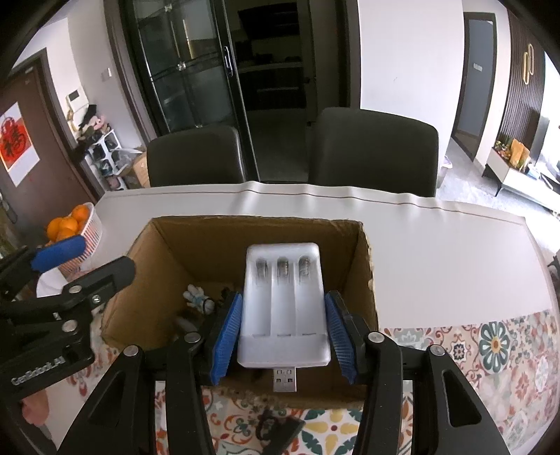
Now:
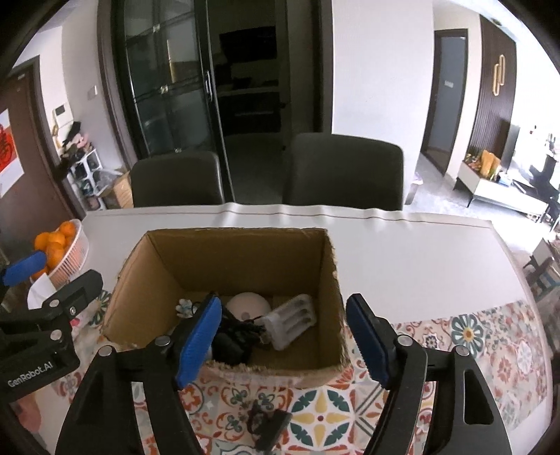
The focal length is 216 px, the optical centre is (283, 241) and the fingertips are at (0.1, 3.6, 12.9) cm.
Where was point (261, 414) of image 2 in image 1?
[272, 419]
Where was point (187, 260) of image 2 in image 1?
[196, 249]
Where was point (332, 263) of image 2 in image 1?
[367, 267]
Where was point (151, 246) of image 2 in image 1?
[156, 234]
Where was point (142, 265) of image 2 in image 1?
[146, 255]
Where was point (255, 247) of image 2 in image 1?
[274, 240]
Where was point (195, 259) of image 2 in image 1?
[205, 249]
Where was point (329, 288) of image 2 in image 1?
[362, 296]
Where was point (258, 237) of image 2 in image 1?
[279, 228]
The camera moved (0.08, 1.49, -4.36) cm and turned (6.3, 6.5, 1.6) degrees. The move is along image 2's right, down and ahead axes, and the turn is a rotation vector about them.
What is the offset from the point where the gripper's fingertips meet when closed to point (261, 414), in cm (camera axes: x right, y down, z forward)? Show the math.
In image 1: (272, 419)
Lens distortion: too large to triangulate
Estimated depth: about 21.3 cm
Right of the camera: about -2.8 cm
Down from the camera: about 22.5 cm
From the fingertips = (right, down, depth) - fingertips = (-2.8, 22.5, 21.3) - (0.1, 3.6, 12.9) = (-2.9, 18.9, 8.4) cm
If I closed now, would that point be between the fingertips? no
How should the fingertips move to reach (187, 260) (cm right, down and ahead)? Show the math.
In image 1: (196, 249)
Lens distortion: too large to triangulate
Estimated depth: about 27.9 cm
Right of the camera: about -13.4 cm
Down from the camera: about 2.7 cm
From the fingertips = (right, down, depth) - fingertips = (-13.4, 2.7, 27.9) - (0.1, 3.6, 12.9) = (-13.5, -0.9, 15.0) cm
If I closed now, would that point be between the fingertips? no
